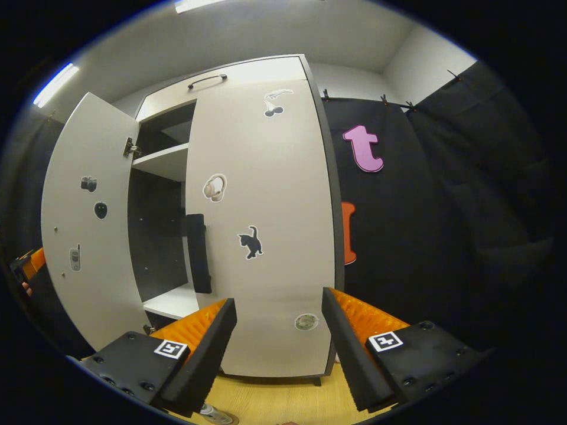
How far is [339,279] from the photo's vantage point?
0.930ft

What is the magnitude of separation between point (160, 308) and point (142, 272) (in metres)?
0.133

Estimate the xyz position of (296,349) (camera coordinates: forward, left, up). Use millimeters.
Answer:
(273, -31, -299)

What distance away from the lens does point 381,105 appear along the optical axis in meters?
0.857

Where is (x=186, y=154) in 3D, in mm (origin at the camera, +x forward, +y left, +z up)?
(422, 251, 173)

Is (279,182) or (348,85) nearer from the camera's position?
(279,182)

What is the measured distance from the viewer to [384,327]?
7.5 cm

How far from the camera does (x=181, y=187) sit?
67.9 cm

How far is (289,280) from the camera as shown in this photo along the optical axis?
0.285m

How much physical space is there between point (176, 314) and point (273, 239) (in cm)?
36.0

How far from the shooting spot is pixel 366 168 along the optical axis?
0.828 m

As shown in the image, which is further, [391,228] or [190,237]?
[391,228]

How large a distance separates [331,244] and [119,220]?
0.498 meters

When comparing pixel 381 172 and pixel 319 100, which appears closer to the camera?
pixel 319 100

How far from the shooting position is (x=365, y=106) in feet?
2.868

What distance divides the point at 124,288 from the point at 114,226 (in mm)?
188

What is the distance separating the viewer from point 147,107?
1.277ft
